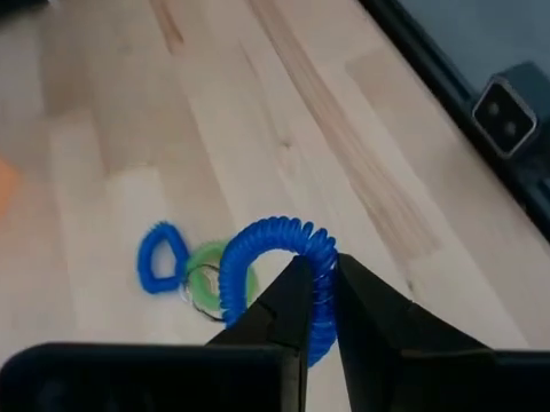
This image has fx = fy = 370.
Less than 1.7 inches from the camera: is that where the point at (x=355, y=292) is?
Nope.
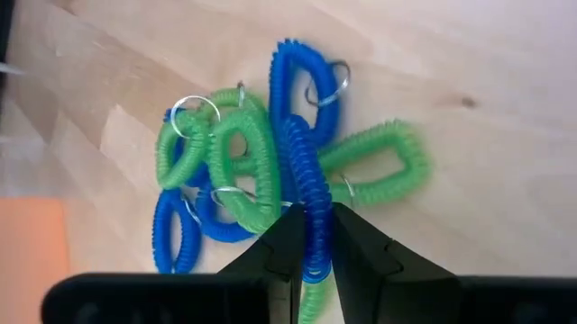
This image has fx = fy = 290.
Less than 3.3 inches from the camera: is that where the blue coil at (x=305, y=180) is?
Nope.
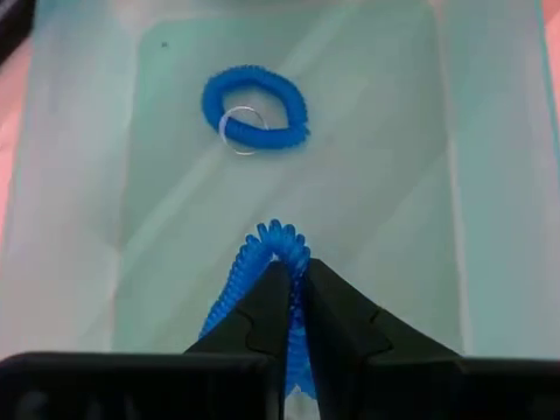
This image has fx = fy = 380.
Less than 3 inches from the camera: is that where the point at (x=386, y=55) is?
Nope.
